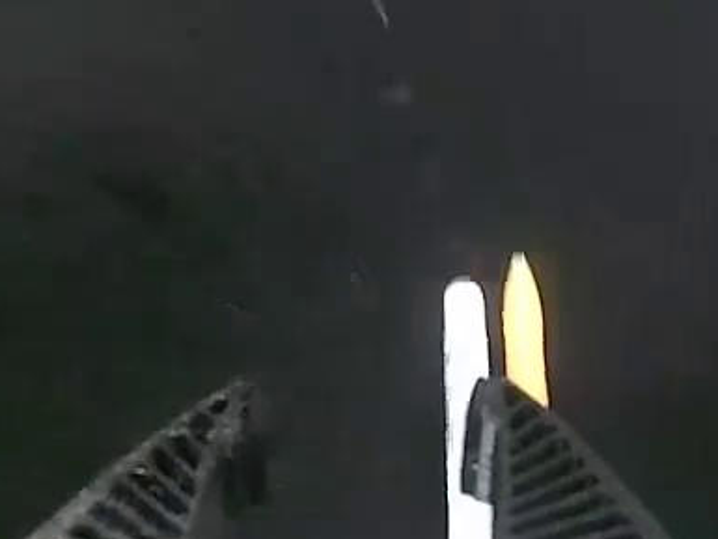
What depth would a depth sensor at the camera report for the yellow stick located at (x=524, y=329)? Reply in plain English. I'd estimate 249 millimetres.
how far is it pixel (x=390, y=400) to the white stick located at (x=461, y=353)
Reply in plain English. I'd say 25 millimetres.
Pixel (x=390, y=400) — depth? Reply in plain English. Pixel (x=390, y=400) sits about 237 millimetres away.
Which is at less depth: pixel (x=679, y=66) or pixel (x=68, y=312)? Reply in plain English. Pixel (x=68, y=312) is nearer the lens.
How far back from the lens is the white stick located at (x=461, y=353)? Reply in plain English. It's roughly 243 millimetres from the lens.
Are the camera and pixel (x=125, y=301) separated by more than 600 millimetres? Write 1 for yes and 0 for no. 0
